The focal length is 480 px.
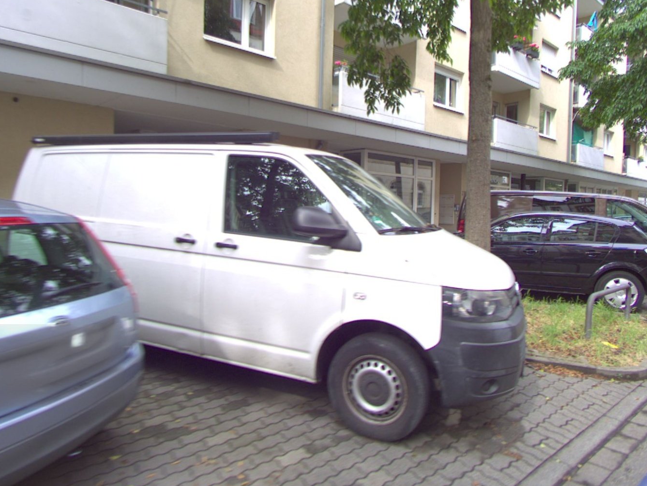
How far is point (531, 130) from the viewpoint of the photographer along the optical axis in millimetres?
20112

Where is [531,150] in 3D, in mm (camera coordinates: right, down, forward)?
(8479, -3679, 20188)

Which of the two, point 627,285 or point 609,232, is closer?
point 627,285

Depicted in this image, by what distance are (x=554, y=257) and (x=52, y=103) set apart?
8.98 m

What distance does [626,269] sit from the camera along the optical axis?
7.56 metres

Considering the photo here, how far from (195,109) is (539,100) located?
1759 centimetres

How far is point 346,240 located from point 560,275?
19.2ft

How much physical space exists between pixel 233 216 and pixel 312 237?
0.74 metres

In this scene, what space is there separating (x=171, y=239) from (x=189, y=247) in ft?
0.62

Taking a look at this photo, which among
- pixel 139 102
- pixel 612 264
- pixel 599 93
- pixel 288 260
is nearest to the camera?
pixel 288 260

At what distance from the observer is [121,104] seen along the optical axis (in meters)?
8.39

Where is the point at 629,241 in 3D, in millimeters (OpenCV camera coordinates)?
(4649, -37, 7674)

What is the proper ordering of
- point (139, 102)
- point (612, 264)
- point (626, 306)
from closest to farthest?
1. point (626, 306)
2. point (612, 264)
3. point (139, 102)

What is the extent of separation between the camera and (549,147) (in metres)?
22.4

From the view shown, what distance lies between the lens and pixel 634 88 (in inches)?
591

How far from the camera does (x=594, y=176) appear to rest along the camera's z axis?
2333cm

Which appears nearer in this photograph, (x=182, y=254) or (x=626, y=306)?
(x=182, y=254)

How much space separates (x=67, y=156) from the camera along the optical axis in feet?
14.2

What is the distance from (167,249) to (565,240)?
7.72m

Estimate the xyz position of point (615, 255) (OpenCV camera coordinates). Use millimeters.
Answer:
(4398, 172, 7627)

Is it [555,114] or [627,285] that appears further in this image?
[555,114]

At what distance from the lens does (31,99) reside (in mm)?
7674

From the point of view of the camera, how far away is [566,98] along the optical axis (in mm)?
23417
